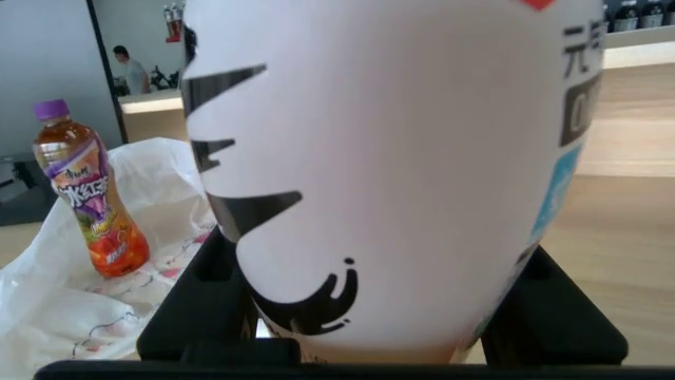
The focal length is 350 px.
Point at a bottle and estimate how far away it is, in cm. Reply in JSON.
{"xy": [69, 149], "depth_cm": 39.2}
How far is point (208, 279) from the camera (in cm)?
8.5
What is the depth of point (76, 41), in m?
0.643
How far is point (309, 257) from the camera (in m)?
0.063
